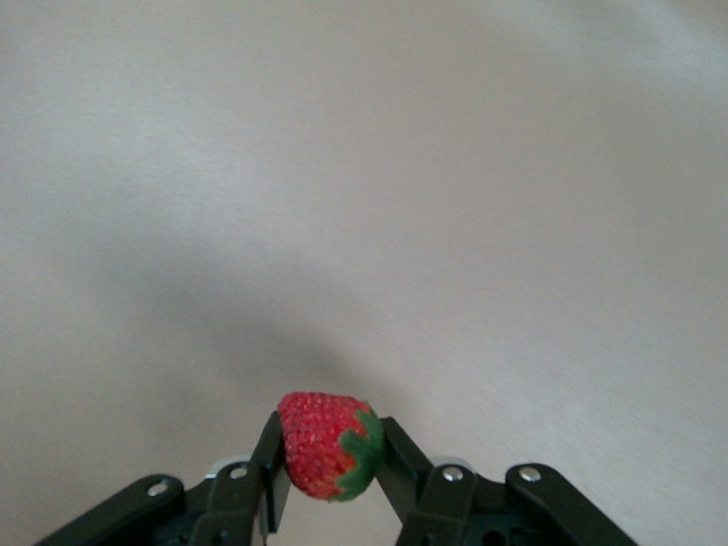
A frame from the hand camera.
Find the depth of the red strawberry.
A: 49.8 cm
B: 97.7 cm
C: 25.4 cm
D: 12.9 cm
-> D: 12.9 cm
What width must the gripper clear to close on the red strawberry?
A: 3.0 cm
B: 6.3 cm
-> A: 3.0 cm
